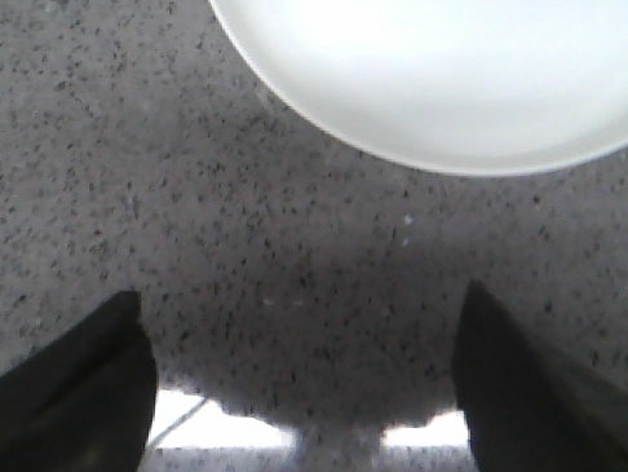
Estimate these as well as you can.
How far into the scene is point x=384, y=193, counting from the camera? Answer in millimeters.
about 206 mm
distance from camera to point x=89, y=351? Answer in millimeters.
about 91 mm
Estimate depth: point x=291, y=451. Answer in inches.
about 7.8 in
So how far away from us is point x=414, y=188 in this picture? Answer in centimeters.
about 20.6 cm
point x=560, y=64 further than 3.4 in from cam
yes
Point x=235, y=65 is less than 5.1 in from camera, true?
no
